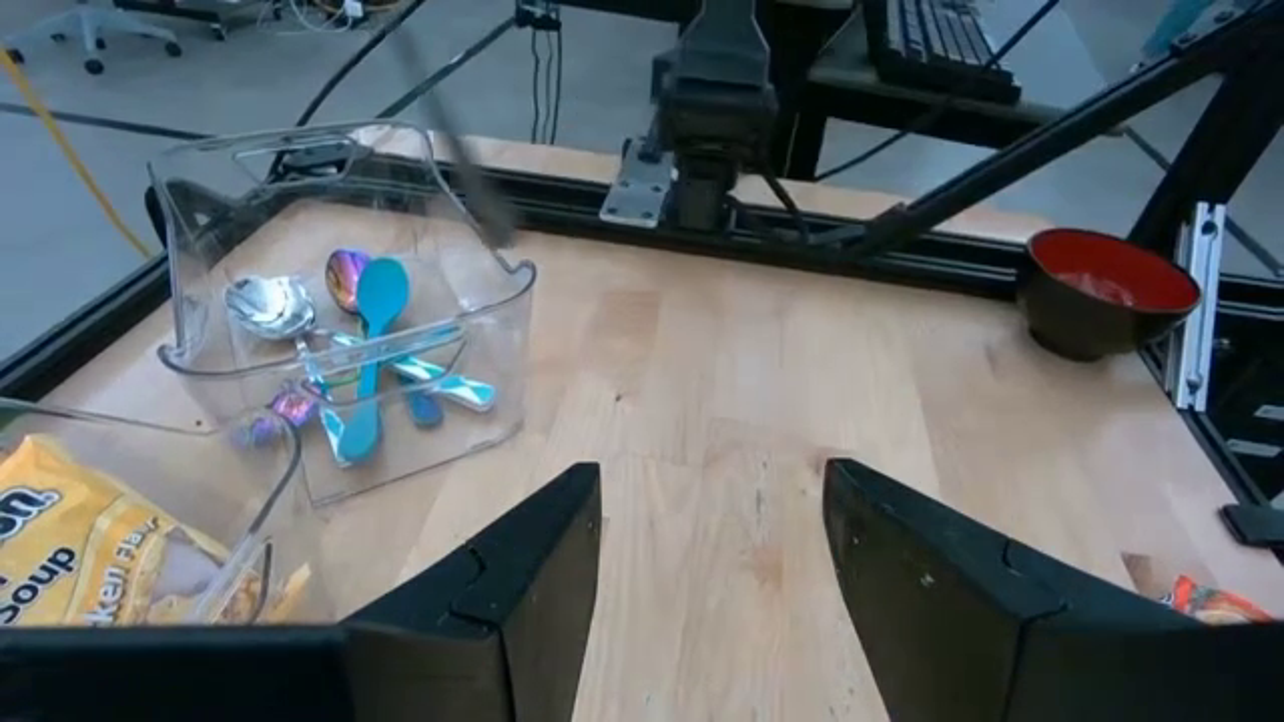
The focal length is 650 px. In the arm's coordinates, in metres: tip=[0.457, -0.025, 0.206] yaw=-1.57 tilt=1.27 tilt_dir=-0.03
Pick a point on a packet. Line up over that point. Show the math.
Packet: at (105, 564)
Spot straight below the gripper: below the image
Offset right in the image ≈ -0.197 m
Offset up in the image ≈ 0.068 m
Image right, in the arm's axes = (cos(yaw), sin(yaw)) = (cos(-1.57), sin(-1.57)) = (0.001, -1.000)
Image up, in the arm's axes = (-sin(yaw), cos(yaw)) = (1.000, 0.001)
Move = offset right × image right + offset up × image up = -0.197 × (0.001, -1.000) + 0.068 × (1.000, 0.001) = (0.068, 0.197) m
New position = tip + move = (0.457, -0.025) + (0.068, 0.197) = (0.525, 0.172) m
Distance to move = √(0.068² + 0.197²) = 0.208 m
Lined up to begin with (within 0.02 m)? 0.208 ≥ 0.02, so no
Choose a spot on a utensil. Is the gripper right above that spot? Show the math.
Utensil: at (269, 303)
Spot straight below the gripper: below the image
Offset right in the image ≈ -0.244 m
Offset up in the image ≈ 0.288 m
Image right, in the arm's axes = (cos(yaw), sin(yaw)) = (cos(-1.57), sin(-1.57)) = (0.001, -1.000)
Image up, in the arm's axes = (-sin(yaw), cos(yaw)) = (1.000, 0.001)
Move = offset right × image right + offset up × image up = -0.244 × (0.001, -1.000) + 0.288 × (1.000, 0.001) = (0.288, 0.244) m
New position = tip + move = (0.457, -0.025) + (0.288, 0.244) = (0.745, 0.219) m
Distance to move = √(0.288² + 0.244²) = 0.377 m
Lined up (within 0.02 m)? 0.377 ≥ 0.02, so no
